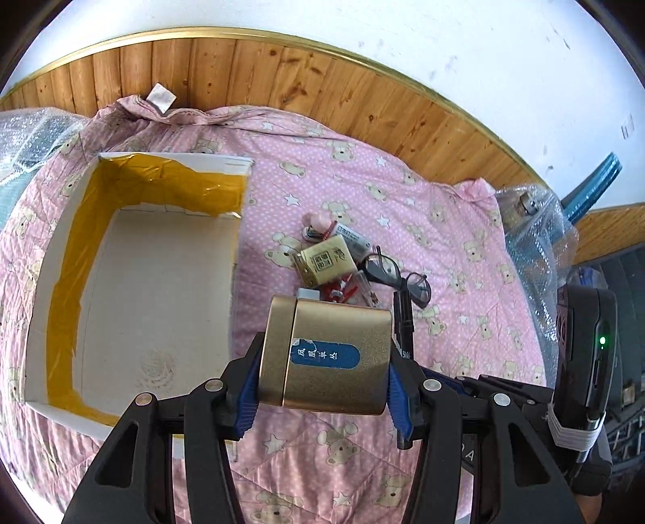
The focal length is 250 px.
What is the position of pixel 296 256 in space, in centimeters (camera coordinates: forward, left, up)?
(34.2, 3.6, 2.2)

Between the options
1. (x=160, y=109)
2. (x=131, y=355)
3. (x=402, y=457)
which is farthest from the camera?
(x=160, y=109)

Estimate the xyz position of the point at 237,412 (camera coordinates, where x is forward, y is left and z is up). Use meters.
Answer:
(0.068, 0.028, -0.046)

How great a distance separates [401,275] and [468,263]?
0.222 m

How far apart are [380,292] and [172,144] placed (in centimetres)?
48.0

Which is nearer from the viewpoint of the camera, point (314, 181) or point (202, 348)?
point (202, 348)

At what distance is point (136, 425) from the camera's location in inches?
2.00

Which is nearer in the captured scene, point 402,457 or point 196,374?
point 196,374

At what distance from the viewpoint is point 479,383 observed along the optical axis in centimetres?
15.0

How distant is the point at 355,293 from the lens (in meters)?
0.376

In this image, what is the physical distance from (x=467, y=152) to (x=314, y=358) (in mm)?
654

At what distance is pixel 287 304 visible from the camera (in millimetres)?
102

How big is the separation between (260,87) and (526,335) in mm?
873

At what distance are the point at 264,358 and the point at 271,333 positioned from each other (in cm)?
1.0

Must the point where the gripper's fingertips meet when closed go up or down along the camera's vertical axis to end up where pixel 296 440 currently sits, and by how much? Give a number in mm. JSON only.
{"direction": "down", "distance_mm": 171}

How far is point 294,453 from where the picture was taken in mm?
244

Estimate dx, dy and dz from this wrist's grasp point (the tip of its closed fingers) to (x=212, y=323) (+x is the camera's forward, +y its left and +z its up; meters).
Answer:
(0.154, 0.137, -0.029)

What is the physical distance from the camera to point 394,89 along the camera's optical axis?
0.385 m

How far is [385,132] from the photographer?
48.4cm

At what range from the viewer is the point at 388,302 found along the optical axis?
1.266ft

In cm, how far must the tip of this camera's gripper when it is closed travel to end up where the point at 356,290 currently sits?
25.2

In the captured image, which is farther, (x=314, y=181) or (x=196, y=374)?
(x=314, y=181)

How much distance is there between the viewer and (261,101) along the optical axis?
1.351ft

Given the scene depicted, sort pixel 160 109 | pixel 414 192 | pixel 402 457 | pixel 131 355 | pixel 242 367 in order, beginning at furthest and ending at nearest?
1. pixel 414 192
2. pixel 160 109
3. pixel 402 457
4. pixel 131 355
5. pixel 242 367

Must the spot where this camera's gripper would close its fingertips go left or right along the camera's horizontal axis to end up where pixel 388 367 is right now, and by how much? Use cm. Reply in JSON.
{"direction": "right", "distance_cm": 2.7}

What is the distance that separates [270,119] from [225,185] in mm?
237

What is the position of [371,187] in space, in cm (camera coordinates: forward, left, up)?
(48.5, -10.1, 17.7)
